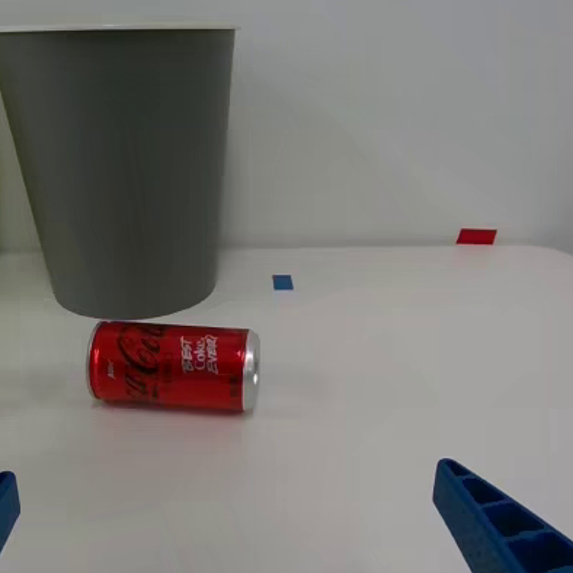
- more distant: the gray bin or the red can: the gray bin
- length (the red can): 10.6 centimeters
- width (the red can): 5.1 centimeters
